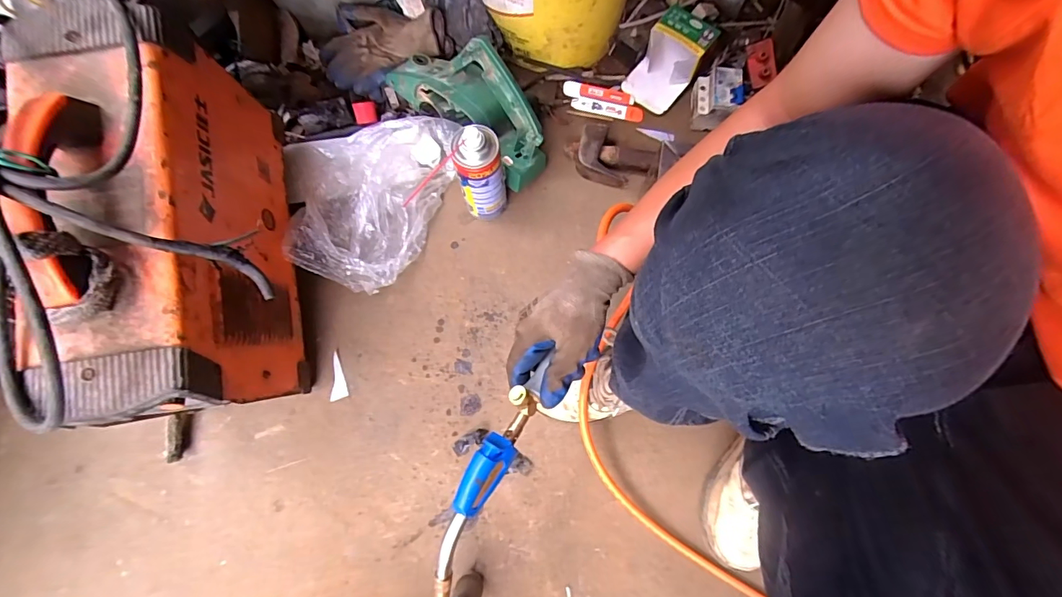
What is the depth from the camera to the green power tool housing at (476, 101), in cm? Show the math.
Edge pixels: (413, 57), (544, 169)
Actual size parallel to the image plane ≈ 26.3 cm
Apparent size = √((544 − 413)² + (169 − 57)²) = 172 px
Focal length ≈ 450 px
Depth = focal length × actual size / apparent size = 450 × 26.3 / 172 = 68.8 cm
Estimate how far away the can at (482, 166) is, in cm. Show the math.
Edge pixels: (470, 124), (489, 219)
Actual size parallel to the image plane ≈ 13.8 cm
Apparent size = √((489 − 470)² + (219 − 124)²) = 97 px
Depth = focal length × actual size / apparent size = 450 × 13.8 / 97 = 64.0 cm
